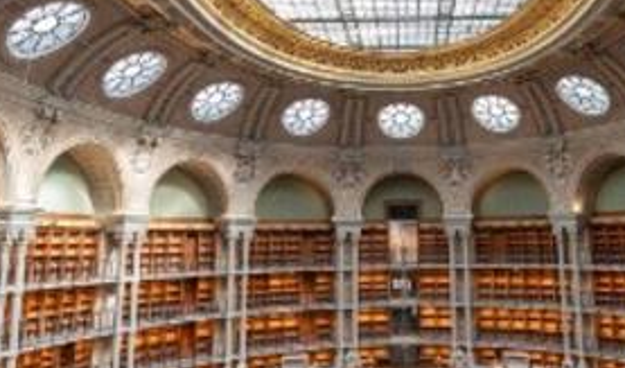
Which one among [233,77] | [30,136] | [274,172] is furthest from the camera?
[274,172]

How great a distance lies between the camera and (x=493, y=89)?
78.5 feet

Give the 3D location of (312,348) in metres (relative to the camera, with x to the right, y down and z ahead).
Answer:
(0.12, 5.96, 27.66)

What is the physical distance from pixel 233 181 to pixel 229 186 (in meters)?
0.23

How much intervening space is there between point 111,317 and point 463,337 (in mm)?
12498

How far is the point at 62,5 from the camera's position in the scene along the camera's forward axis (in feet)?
54.1

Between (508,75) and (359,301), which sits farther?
(359,301)

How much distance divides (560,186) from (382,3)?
32.7 ft

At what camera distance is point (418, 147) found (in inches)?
1079

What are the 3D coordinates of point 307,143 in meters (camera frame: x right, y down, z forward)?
(-0.09, -1.56, 27.27)

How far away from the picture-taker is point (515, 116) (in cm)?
2518

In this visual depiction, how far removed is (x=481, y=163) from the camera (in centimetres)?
2683

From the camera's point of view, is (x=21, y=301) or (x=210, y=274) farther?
(x=210, y=274)

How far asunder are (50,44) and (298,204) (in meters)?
13.2

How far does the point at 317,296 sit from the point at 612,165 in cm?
1212

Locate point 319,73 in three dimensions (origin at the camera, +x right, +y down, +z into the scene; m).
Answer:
(0.26, -3.42, 22.23)

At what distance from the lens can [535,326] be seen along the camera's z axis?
87.4 ft

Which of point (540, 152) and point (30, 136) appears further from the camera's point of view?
point (540, 152)

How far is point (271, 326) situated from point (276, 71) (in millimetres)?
10677

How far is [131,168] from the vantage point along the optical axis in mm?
22593

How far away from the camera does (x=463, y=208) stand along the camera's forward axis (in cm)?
2725

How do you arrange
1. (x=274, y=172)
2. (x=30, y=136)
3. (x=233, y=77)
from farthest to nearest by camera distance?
1. (x=274, y=172)
2. (x=233, y=77)
3. (x=30, y=136)

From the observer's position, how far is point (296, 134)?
26.9m
